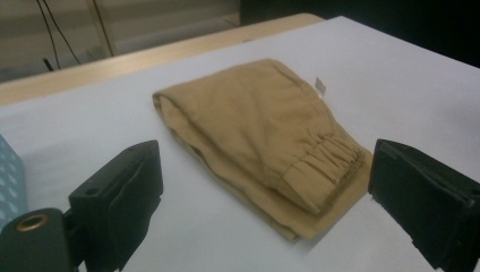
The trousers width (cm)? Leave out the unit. 21.2
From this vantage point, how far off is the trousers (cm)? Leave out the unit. 23.2
